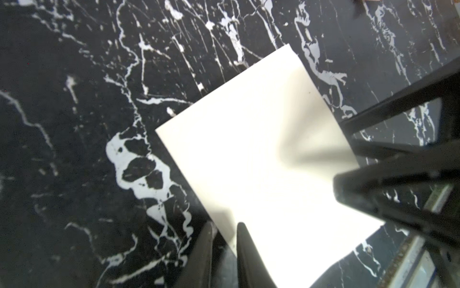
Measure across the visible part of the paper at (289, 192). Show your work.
Physical size ≈ 15.3 cm
Edges: (221, 86), (334, 262)
Size in pixels = √((334 - 221)² + (262 - 86)²) = 209 px
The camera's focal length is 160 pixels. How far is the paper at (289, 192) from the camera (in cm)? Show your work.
Depth = focal length × physical size / size in pixels = 160 × 15.3 / 209 = 11.7 cm
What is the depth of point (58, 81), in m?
0.081
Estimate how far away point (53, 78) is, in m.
0.080
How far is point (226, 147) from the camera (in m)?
0.105
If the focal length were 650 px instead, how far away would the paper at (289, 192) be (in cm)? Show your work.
Depth = focal length × physical size / size in pixels = 650 × 15.3 / 209 = 47.6 cm
